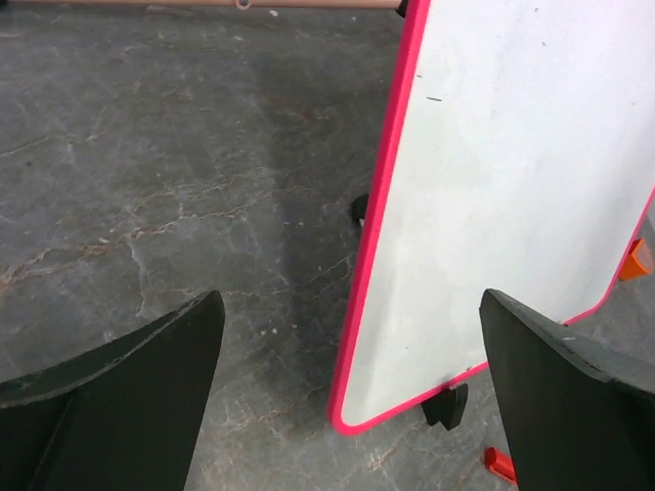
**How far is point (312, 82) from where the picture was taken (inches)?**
I'd say 14.4 in.

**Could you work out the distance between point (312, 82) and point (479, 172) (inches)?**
My estimate is 8.1 in.

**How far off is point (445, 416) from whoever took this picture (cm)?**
The depth is 28.0 cm.

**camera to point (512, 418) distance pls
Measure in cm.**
11.6 cm.

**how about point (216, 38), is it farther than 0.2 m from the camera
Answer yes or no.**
yes

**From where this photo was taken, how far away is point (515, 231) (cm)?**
It's roughly 25.2 cm from the lens.

